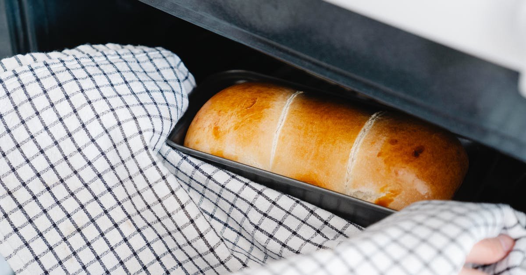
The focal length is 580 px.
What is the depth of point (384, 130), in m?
0.537
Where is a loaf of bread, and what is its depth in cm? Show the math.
Location: (331, 144)
Endpoints: (197, 114), (463, 173)
Span in the image = √((463 − 197)² + (173 − 114)²) = 272 px
True span ≈ 25.6 cm
Depth = focal length × true span / span in the image = 580 × 25.6 / 272 = 54.6 cm
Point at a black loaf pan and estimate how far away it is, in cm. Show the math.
Location: (268, 177)
Endpoints: (190, 99), (383, 217)
Span in the image = √((383 − 190)² + (217 − 99)²) = 226 px
True span ≈ 20.5 cm
Depth = focal length × true span / span in the image = 580 × 20.5 / 226 = 52.6 cm
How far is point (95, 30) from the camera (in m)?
0.630
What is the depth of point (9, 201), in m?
0.532
